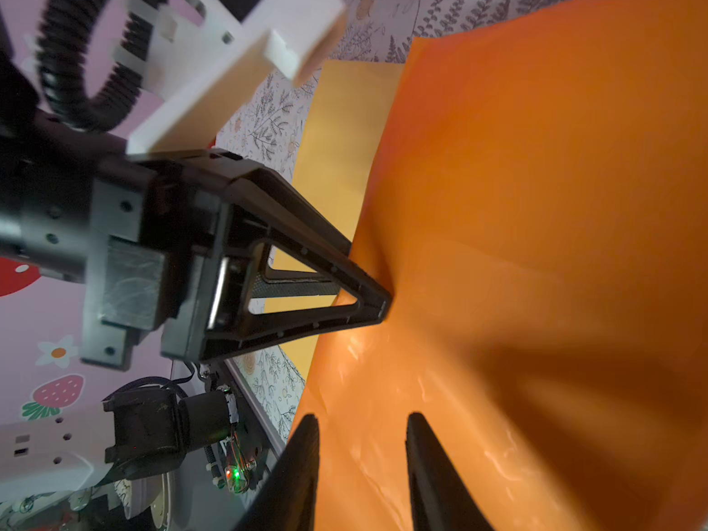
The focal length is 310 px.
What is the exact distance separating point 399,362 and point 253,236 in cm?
8.2

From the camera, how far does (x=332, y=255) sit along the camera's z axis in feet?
0.388

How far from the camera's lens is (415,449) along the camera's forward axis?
3.17 inches

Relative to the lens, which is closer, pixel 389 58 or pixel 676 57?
pixel 676 57

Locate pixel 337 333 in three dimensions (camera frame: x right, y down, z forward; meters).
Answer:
(-0.008, 0.034, 0.165)

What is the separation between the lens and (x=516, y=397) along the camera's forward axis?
10.9cm

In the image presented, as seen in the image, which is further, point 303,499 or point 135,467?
point 135,467

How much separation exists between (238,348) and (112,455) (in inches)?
12.00

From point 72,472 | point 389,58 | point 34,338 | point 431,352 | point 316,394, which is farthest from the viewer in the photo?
point 34,338

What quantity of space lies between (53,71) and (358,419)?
0.163 metres

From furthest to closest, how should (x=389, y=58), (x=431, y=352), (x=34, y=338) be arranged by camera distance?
(x=34, y=338) > (x=389, y=58) > (x=431, y=352)

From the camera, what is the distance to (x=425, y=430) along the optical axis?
0.083 metres

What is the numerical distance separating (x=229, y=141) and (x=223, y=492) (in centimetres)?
50.4

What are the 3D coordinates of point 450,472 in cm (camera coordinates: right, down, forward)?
(2.2, 4.4, 7.0)

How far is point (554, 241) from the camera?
9.7 centimetres

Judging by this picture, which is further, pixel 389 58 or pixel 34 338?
pixel 34 338

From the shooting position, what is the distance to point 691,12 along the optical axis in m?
0.075

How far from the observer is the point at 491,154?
0.349 ft

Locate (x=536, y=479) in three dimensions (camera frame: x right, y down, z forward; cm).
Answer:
(6.3, 6.9, 10.4)

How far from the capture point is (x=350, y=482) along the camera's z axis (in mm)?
159

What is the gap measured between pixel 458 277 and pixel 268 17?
0.102m

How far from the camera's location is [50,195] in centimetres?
10.0

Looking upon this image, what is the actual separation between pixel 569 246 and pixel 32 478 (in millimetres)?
424
